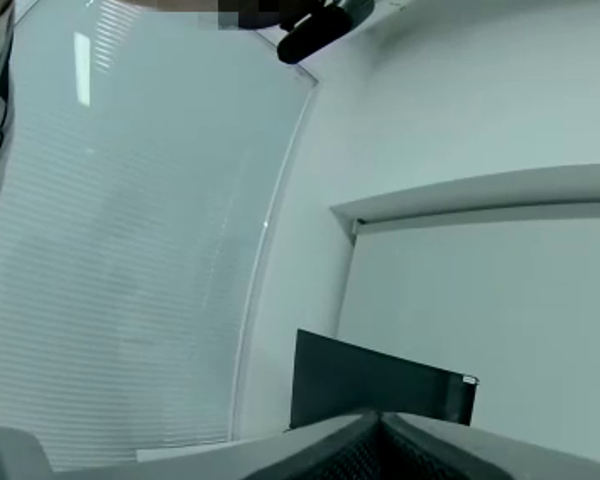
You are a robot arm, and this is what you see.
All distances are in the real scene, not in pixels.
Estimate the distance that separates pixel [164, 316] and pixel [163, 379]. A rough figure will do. Roughly 22 centimetres
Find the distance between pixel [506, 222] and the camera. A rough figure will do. Roughly 70 centimetres
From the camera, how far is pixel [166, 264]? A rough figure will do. Roughly 91 centimetres
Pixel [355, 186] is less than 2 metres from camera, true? Yes
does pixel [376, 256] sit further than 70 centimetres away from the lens Yes
